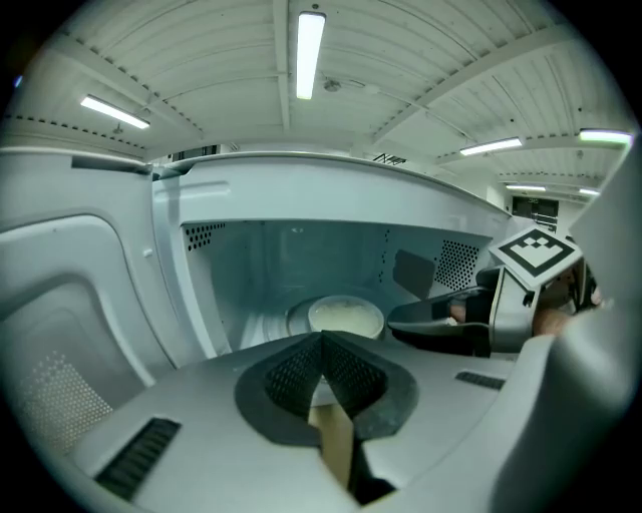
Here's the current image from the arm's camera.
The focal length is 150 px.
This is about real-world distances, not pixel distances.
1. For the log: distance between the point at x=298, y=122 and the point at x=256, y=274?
3.578 m
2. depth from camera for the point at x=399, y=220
0.089 m
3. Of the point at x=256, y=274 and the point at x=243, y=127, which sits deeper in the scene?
the point at x=243, y=127
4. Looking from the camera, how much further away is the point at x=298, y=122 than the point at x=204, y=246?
2.394 m
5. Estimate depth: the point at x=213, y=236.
0.112 m
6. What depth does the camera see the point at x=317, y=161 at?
0.072 m
